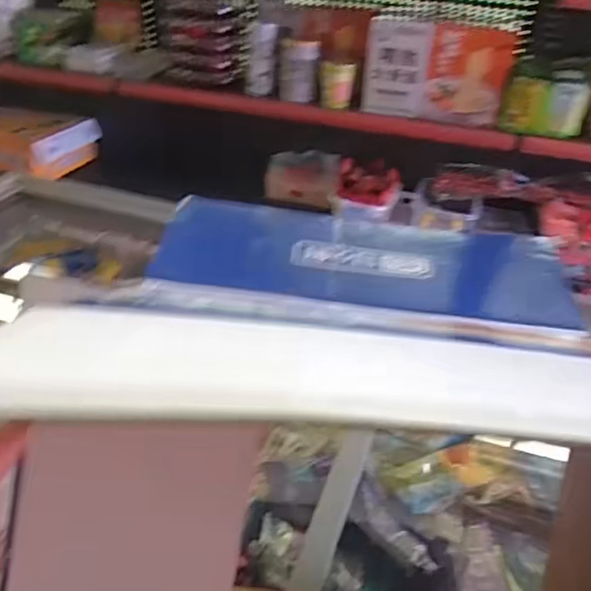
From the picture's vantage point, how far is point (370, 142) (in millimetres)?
1866

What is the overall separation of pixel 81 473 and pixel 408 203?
1.592 m

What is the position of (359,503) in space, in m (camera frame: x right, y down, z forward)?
(0.076, 0.246, 0.665)

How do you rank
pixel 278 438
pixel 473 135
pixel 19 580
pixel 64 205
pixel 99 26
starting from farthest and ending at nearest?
1. pixel 99 26
2. pixel 473 135
3. pixel 64 205
4. pixel 278 438
5. pixel 19 580

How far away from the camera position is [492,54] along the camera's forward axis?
147.2 centimetres

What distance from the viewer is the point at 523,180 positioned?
178.2 centimetres

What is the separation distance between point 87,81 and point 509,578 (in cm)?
190.0

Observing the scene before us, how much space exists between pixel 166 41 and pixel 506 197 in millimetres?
1188

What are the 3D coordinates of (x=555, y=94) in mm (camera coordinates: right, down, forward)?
(651, -502, 1408)

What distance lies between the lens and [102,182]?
2337 millimetres

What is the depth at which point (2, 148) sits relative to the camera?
2255 mm

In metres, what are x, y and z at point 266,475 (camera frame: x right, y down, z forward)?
(-0.036, 0.225, 0.706)

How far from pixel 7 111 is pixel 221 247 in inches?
86.04

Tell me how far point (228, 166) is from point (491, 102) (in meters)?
1.012

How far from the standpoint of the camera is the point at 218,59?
1794mm

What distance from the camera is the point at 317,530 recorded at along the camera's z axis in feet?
1.929

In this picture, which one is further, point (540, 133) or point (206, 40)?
point (206, 40)

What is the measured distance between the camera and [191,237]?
21.57 inches

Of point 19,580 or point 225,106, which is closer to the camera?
point 19,580

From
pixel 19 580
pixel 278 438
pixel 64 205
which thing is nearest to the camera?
pixel 19 580

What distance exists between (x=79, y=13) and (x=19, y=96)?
516mm

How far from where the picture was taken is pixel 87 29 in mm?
1955
